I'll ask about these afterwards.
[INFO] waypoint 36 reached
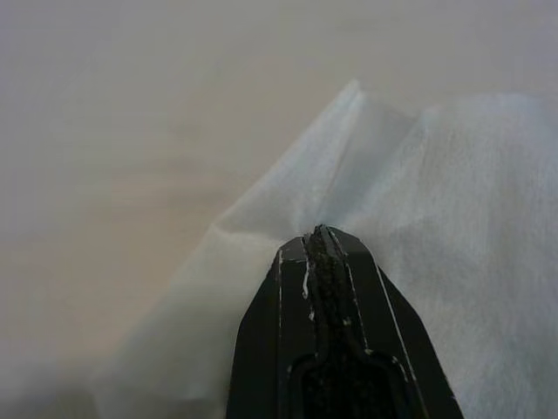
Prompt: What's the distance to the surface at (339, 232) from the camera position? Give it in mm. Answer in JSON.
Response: {"estimate_mm": 90}

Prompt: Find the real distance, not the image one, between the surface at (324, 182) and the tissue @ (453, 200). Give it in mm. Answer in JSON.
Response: {"estimate_mm": 34}

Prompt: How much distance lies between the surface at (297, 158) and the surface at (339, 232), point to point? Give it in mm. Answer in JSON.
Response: {"estimate_mm": 28}

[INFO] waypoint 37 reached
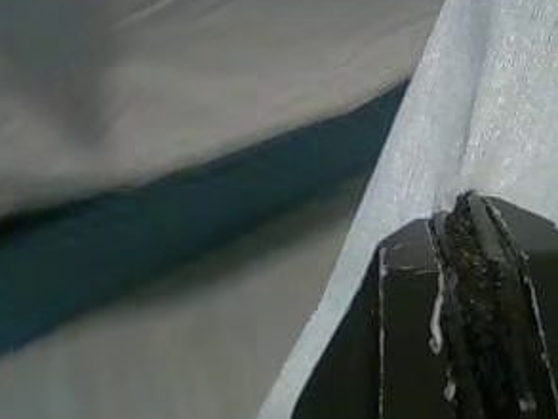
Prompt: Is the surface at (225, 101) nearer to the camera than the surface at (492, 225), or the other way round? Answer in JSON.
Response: {"estimate": "surface at (492, 225)"}

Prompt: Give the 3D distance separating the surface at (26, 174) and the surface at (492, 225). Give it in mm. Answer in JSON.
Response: {"estimate_mm": 425}

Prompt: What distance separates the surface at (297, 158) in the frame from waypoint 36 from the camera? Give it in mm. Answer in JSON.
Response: {"estimate_mm": 106}

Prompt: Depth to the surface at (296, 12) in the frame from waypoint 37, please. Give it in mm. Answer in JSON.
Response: {"estimate_mm": 449}

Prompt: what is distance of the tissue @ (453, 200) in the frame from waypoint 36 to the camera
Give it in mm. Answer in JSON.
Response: {"estimate_mm": 93}

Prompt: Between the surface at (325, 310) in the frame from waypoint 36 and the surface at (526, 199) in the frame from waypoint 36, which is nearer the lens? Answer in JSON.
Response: {"estimate": "surface at (325, 310) in the frame from waypoint 36"}

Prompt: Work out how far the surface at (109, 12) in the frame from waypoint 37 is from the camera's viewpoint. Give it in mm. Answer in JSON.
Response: {"estimate_mm": 406}

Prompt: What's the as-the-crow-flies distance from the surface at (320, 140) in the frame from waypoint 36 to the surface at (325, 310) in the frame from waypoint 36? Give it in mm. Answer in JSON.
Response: {"estimate_mm": 55}

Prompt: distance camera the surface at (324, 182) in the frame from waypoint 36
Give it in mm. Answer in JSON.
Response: {"estimate_mm": 103}

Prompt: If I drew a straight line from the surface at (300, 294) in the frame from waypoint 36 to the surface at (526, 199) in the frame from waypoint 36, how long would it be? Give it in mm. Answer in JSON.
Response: {"estimate_mm": 69}

